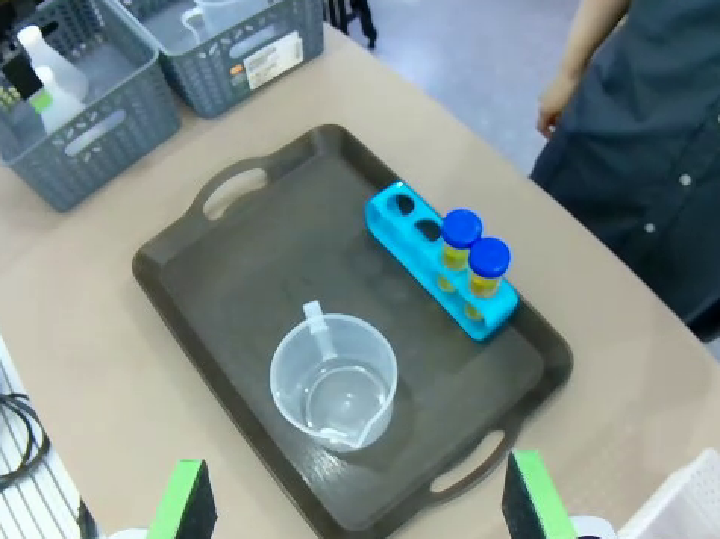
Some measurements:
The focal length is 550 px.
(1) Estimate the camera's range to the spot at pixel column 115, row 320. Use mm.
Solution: The spot at pixel column 115, row 320 sits 563 mm from the camera.
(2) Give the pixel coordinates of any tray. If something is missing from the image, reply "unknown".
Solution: column 229, row 303
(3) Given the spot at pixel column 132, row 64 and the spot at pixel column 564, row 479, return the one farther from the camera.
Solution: Ranking the spot at pixel column 132, row 64 and the spot at pixel column 564, row 479 by depth, the farther comes out as the spot at pixel column 132, row 64.
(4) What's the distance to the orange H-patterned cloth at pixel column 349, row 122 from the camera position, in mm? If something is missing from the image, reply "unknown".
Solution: unknown
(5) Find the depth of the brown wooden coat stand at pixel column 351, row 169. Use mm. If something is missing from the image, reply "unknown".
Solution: unknown
